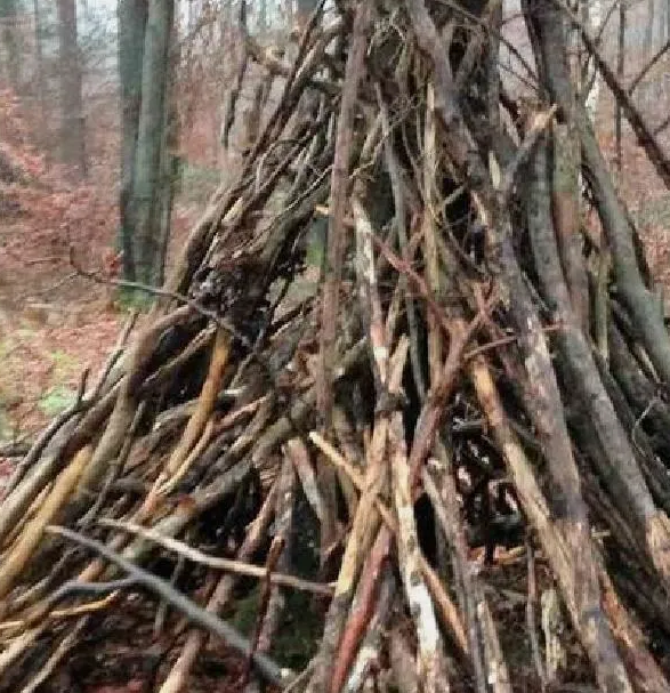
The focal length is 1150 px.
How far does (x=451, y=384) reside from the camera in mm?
3780

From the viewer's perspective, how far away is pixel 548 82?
13.9 feet

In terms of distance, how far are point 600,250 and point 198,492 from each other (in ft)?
5.71

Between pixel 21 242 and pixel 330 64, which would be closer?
pixel 330 64

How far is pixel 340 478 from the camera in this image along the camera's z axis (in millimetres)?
3989

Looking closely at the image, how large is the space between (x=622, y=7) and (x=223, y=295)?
2.00 m

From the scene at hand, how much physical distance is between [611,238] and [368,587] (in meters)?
1.60

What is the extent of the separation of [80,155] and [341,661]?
57.7ft

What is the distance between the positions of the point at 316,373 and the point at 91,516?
1.03m

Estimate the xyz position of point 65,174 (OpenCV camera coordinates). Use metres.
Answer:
(-4.57, -2.93, 19.76)

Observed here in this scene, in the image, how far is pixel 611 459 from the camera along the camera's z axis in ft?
12.2

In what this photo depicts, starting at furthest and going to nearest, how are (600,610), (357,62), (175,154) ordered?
(175,154) > (357,62) > (600,610)

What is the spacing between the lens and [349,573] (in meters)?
3.60

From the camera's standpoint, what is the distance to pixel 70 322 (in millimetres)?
12111

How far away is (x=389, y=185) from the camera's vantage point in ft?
14.3

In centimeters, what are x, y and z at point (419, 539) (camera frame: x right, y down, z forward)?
(30, 68, 406)

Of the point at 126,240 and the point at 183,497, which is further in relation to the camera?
the point at 126,240

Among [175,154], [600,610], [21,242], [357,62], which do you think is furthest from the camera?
[21,242]

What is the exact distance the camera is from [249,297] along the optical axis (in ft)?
14.8

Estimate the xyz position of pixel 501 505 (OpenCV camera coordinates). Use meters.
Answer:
(0.66, 0.63, 4.53)

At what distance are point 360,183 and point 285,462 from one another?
3.55 ft

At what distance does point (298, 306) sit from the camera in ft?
14.9
